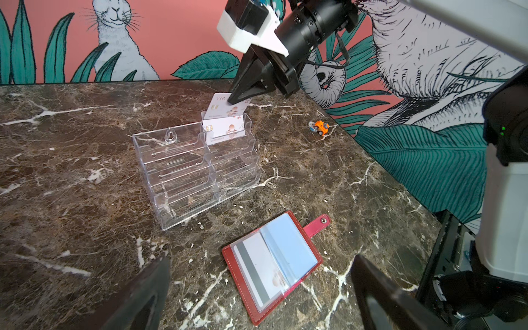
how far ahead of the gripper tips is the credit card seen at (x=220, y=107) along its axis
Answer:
247 millimeters
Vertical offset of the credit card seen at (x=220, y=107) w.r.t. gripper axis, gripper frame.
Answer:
23 millimeters up
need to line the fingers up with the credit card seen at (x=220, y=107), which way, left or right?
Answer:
left
